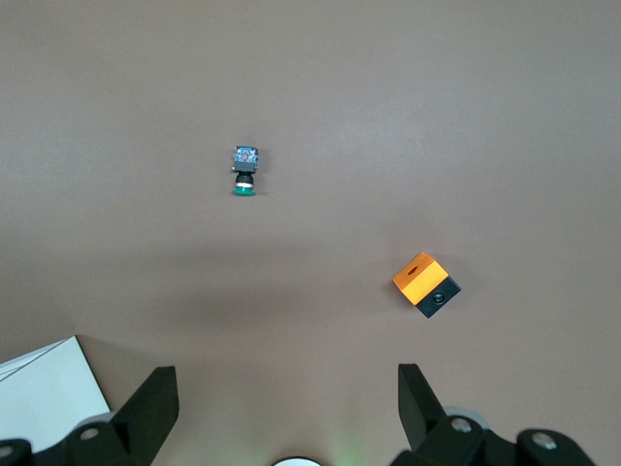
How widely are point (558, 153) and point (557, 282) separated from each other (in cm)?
22.1

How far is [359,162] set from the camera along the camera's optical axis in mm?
631

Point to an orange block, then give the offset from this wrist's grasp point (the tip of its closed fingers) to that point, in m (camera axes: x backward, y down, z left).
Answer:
(426, 284), offset (-0.419, 0.018, -0.187)

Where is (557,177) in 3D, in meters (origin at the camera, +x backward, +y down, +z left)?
(-0.626, -0.097, -0.412)

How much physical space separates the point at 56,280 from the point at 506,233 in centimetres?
80.1

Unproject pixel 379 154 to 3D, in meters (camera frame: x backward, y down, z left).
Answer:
(-0.628, -0.133, -0.112)

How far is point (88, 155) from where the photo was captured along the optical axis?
2.100 feet

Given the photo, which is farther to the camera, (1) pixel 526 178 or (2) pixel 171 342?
(2) pixel 171 342

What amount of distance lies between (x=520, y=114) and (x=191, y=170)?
55.7cm

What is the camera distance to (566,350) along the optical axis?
67.1cm

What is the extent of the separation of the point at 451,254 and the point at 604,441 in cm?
46.4

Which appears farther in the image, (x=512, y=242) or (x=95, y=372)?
(x=95, y=372)

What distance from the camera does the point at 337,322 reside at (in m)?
0.674

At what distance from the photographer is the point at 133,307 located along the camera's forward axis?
677 millimetres

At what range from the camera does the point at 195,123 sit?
628 millimetres

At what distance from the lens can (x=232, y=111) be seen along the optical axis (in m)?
0.624

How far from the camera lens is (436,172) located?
24.81 inches

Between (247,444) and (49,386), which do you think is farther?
(247,444)
